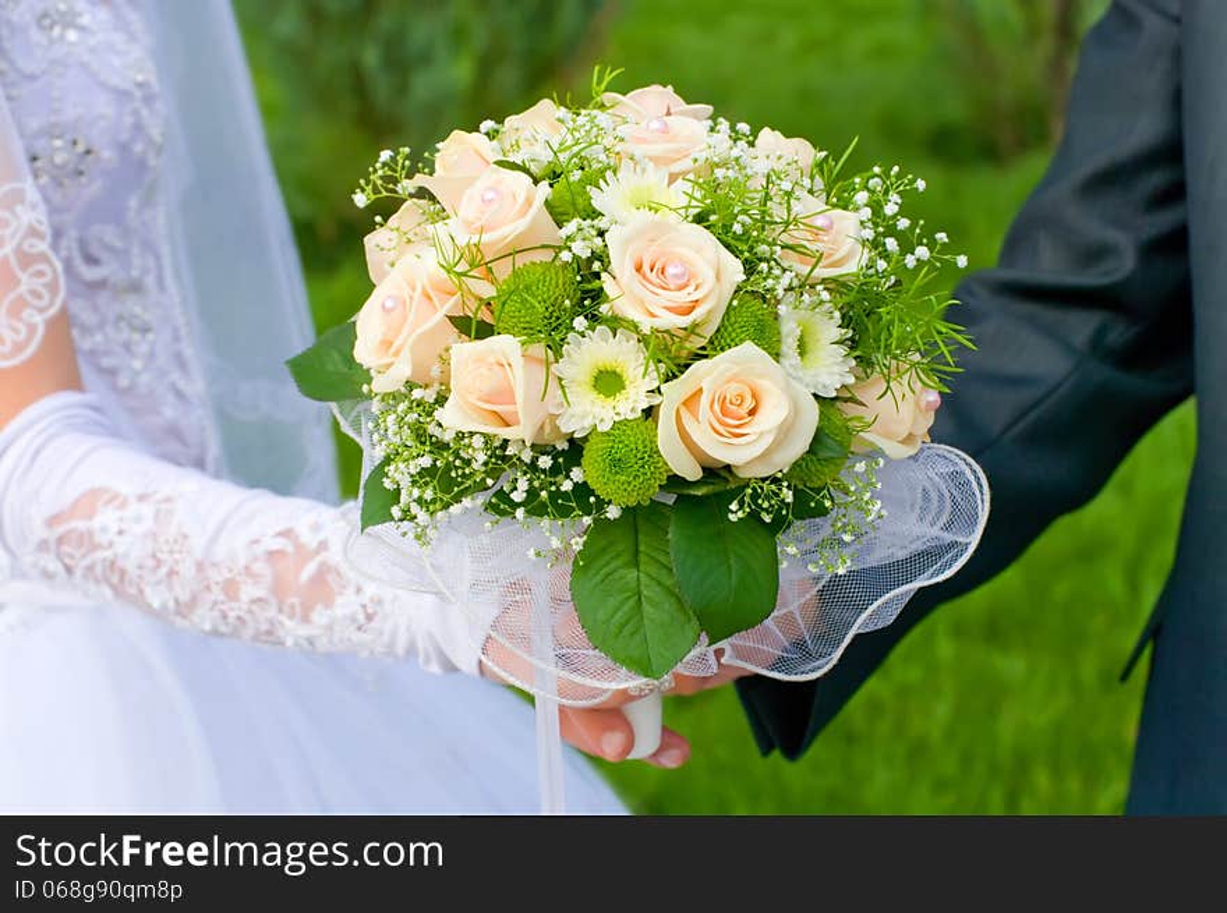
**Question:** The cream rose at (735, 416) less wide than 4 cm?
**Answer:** nope

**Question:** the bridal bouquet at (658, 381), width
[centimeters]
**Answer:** 27.1 cm

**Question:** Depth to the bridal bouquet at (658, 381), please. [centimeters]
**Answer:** 83.5 cm

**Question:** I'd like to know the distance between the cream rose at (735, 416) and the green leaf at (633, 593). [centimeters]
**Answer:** 8.3 cm

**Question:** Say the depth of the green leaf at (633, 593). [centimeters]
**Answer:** 85.9 cm

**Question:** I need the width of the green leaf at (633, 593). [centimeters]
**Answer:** 4.0 cm

